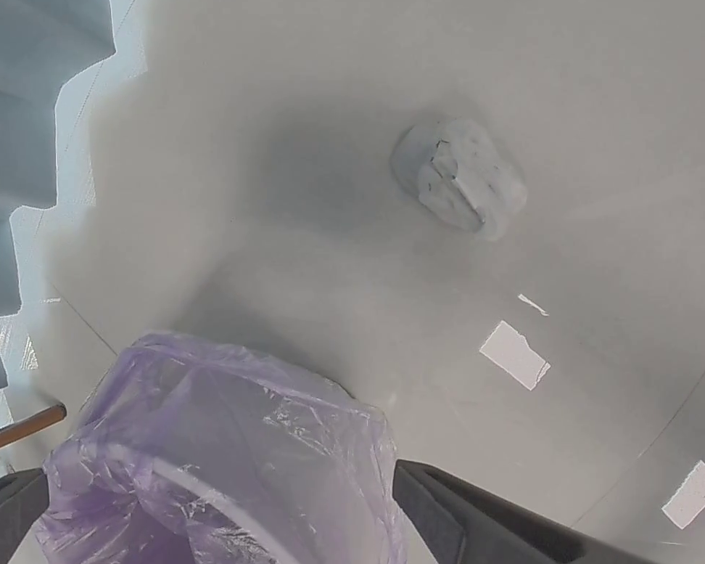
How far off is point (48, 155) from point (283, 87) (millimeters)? About 329 mm
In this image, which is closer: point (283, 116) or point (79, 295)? Point (283, 116)
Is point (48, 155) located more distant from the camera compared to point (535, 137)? Yep
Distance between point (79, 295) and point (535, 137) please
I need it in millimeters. About 568 mm
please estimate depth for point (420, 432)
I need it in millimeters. About 361 mm
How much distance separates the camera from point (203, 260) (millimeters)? About 390 mm
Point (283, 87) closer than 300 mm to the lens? Nope
